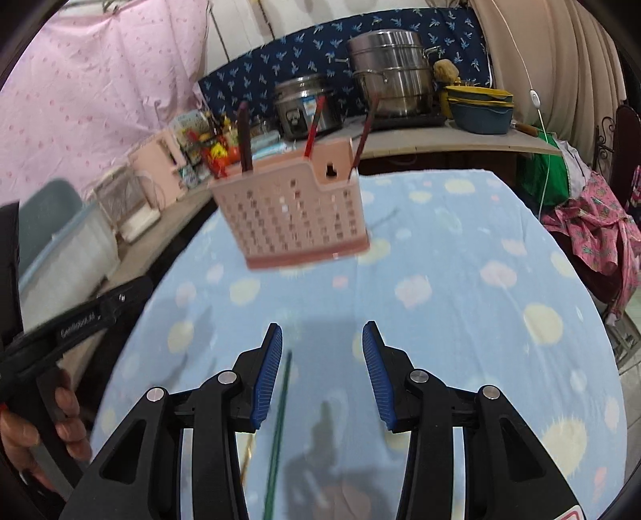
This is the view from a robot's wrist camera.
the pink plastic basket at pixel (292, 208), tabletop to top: 139 mm
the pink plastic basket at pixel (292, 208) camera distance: 291 mm
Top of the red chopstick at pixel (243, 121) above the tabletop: 212 mm
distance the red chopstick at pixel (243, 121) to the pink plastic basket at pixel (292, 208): 122 mm
